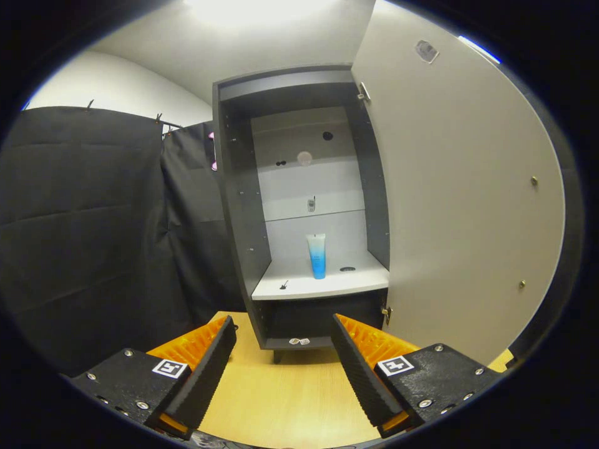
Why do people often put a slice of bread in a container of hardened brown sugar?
The sugar absorbs moisture from the bread and becomes soft again.
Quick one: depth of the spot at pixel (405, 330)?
12.3 inches
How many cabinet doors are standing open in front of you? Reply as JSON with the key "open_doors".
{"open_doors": 1}
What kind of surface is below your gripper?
A light wooden surface
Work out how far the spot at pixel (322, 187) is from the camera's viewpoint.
26.3 inches
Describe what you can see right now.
Your two gripper jaws point toward an open dark-framed cabinet with a blue-and-white tube standing on its white shelf, with black curtains hanging to the left.
